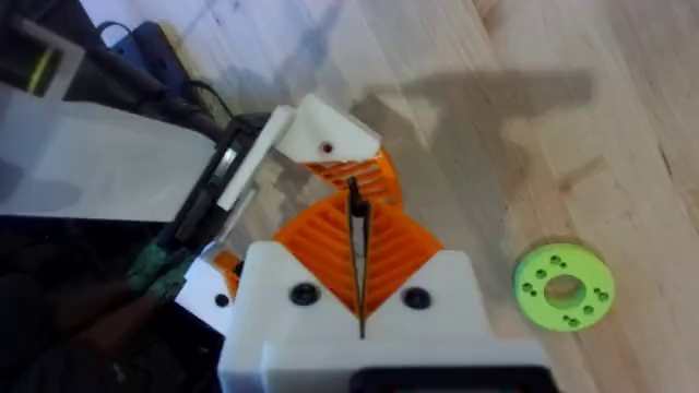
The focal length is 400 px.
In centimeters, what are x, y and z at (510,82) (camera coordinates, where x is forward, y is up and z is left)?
(37.1, 10.1, -14.5)

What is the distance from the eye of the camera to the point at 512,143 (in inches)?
15.08

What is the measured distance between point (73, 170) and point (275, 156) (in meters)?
0.253

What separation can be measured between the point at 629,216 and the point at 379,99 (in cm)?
26.3

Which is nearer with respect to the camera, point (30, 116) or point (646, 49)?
point (30, 116)

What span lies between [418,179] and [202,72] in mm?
257

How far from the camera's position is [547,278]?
1.269 feet

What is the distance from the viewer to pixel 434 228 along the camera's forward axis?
41.9 centimetres

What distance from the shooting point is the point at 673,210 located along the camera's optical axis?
369mm

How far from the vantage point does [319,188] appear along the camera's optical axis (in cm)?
43.3

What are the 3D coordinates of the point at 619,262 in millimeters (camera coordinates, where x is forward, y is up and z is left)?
(389, -70, -259)

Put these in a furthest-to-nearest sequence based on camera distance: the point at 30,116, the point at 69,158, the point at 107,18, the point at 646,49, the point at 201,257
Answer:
the point at 107,18, the point at 646,49, the point at 201,257, the point at 69,158, the point at 30,116

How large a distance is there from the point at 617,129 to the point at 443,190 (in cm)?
16.4

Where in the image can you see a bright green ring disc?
(563, 287)

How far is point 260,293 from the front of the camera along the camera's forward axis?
0.137 meters

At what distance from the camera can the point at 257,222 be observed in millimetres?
457

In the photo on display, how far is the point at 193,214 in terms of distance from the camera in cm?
24.5

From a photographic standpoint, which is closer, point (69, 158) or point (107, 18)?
point (69, 158)
